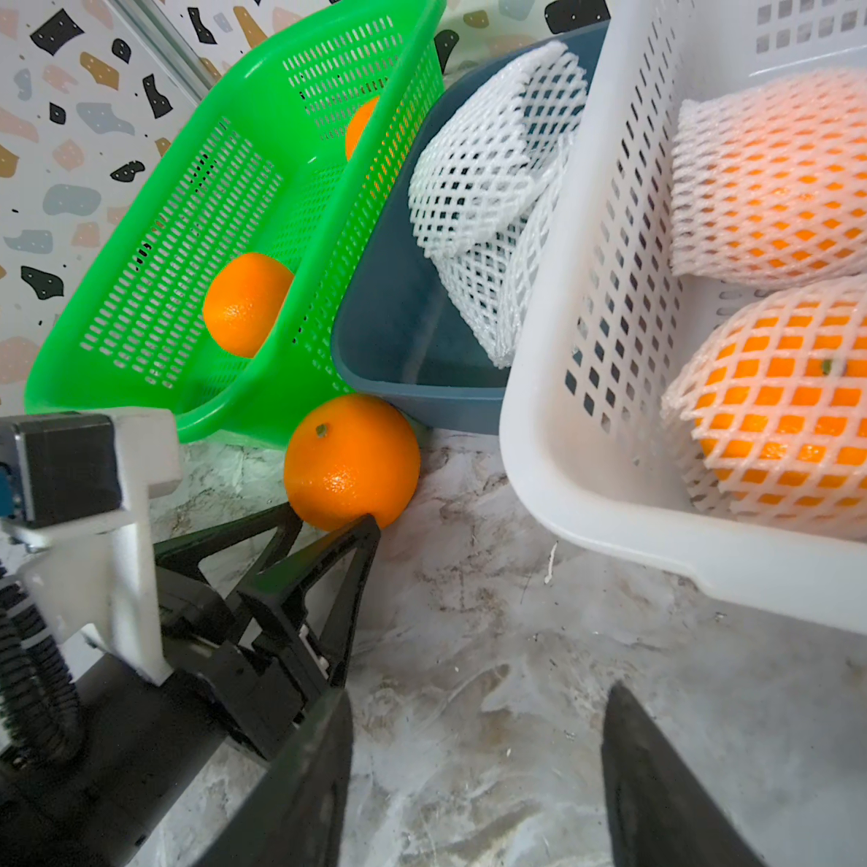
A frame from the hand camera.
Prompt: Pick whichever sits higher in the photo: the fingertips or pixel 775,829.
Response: the fingertips

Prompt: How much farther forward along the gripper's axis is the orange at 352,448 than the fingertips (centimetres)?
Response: 16 centimetres

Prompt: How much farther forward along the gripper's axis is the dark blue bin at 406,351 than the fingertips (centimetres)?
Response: 25 centimetres

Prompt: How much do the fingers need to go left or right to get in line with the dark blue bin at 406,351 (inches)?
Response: left: 2 inches

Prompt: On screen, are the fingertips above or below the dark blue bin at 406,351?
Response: below

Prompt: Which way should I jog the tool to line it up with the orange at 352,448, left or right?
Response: left

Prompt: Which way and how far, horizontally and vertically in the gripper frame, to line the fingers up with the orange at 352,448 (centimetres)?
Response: left: 6 centimetres; down: 3 centimetres

